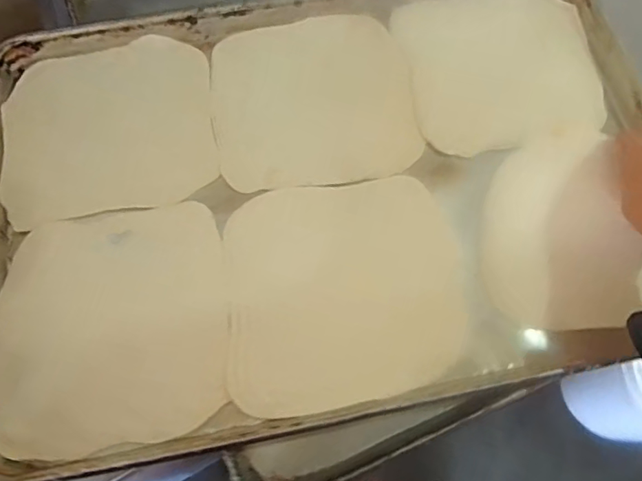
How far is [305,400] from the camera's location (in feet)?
1.263

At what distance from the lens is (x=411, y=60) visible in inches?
19.20

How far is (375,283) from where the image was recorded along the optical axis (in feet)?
1.352

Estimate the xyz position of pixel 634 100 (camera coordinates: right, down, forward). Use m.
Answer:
(0.293, -0.131, 0.464)

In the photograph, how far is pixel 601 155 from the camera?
448mm

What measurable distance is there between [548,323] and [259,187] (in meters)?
0.271

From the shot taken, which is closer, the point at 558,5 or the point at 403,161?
the point at 403,161

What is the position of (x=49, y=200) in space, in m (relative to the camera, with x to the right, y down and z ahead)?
(-0.240, -0.035, 0.440)

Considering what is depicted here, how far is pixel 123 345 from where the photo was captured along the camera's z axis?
16.23 inches

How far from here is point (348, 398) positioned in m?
0.384

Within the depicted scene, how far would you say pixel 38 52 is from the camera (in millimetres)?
489

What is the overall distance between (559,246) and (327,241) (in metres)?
0.199

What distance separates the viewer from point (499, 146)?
1.534ft

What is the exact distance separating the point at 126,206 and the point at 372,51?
0.278m

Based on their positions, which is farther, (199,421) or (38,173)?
(38,173)

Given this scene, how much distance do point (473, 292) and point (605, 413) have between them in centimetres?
105.3

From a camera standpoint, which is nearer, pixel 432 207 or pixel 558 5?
pixel 432 207

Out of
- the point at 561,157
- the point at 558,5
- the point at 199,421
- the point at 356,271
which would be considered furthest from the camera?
the point at 558,5

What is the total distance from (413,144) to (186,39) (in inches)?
9.95

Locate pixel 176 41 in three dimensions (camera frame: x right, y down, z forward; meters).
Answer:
(-0.145, -0.200, 0.501)

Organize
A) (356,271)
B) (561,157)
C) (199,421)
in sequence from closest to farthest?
(199,421) < (356,271) < (561,157)

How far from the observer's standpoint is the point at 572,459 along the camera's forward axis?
1.240 metres

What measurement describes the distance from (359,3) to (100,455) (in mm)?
469
